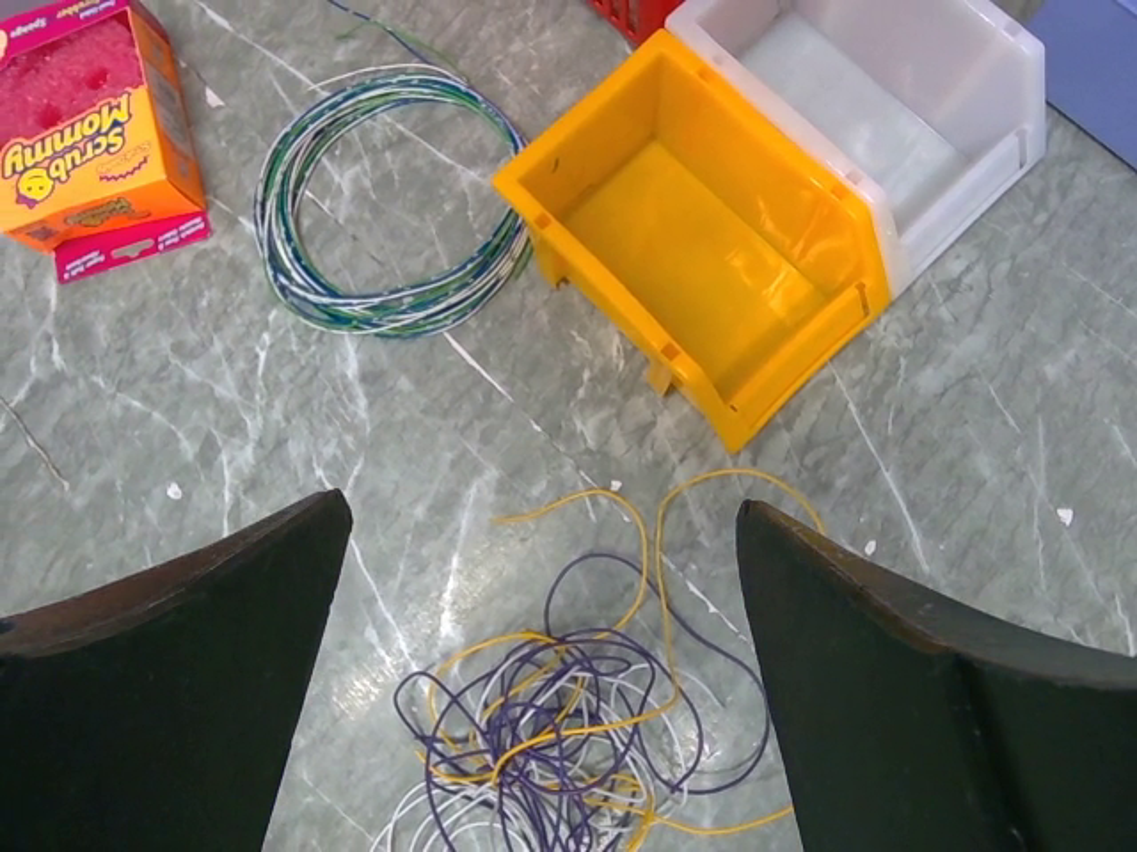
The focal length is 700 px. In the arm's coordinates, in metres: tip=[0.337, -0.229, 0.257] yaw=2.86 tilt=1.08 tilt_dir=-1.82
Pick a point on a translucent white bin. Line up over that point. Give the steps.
Translucent white bin: pixel (917, 96)
Where the gripper would land: (581, 549)
Offset right in the image ≈ 0.194 m
Offset up in the image ≈ 0.260 m
Image right, in the arm's axes = (cos(yaw), sin(yaw)) = (cos(2.86), sin(2.86)) = (-0.961, 0.278)
Image up, in the arm's axes = (-sin(yaw), cos(yaw)) = (-0.278, -0.961)
Move = offset right · image right + offset up · image up = 0.194 · (-0.961, 0.278) + 0.260 · (-0.278, -0.961) = (-0.259, -0.196) m
Target = tip + move = (0.337, -0.229) + (-0.259, -0.196) = (0.078, -0.425) m
Distance to move = √((-0.259)² + (-0.196)²) = 0.325 m
Lined up before moving (within 0.02 m)? 0.325 ≥ 0.02, so no
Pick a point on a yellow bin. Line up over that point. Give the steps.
Yellow bin: pixel (729, 252)
Where the gripper would land: (581, 549)
Offset right in the image ≈ 0.085 m
Offset up in the image ≈ 0.171 m
Image right, in the arm's axes = (cos(yaw), sin(yaw)) = (cos(2.86), sin(2.86)) = (-0.961, 0.278)
Image up, in the arm's axes = (-sin(yaw), cos(yaw)) = (-0.278, -0.961)
Move = offset right · image right + offset up · image up = 0.085 · (-0.961, 0.278) + 0.171 · (-0.278, -0.961) = (-0.129, -0.141) m
Target = tip + move = (0.337, -0.229) + (-0.129, -0.141) = (0.208, -0.370) m
Distance to move = √((-0.129)² + (-0.141)²) = 0.191 m
Lined up before moving (within 0.02 m)? 0.191 ≥ 0.02, so no
